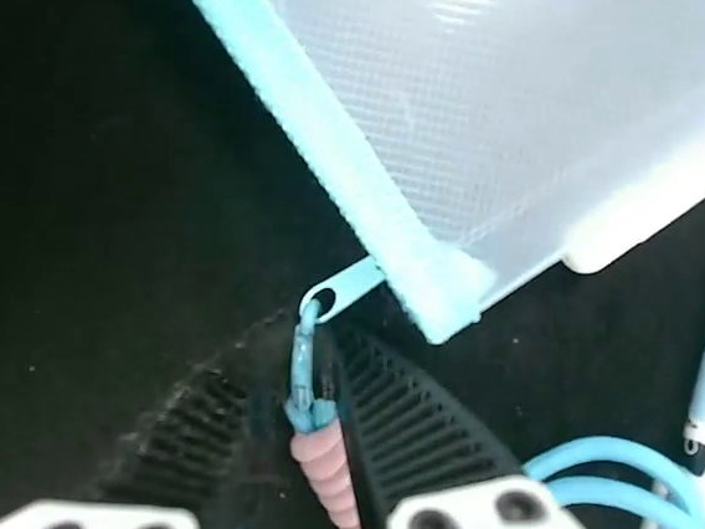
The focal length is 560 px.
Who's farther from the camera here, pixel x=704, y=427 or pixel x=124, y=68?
pixel x=704, y=427
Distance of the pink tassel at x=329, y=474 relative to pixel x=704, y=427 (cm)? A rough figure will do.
10
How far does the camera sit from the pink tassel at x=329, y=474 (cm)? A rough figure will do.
13
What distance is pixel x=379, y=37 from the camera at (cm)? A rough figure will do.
13
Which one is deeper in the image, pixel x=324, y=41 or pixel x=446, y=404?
pixel x=324, y=41
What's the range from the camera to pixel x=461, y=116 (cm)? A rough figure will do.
13
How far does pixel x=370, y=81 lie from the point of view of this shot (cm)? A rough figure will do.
13
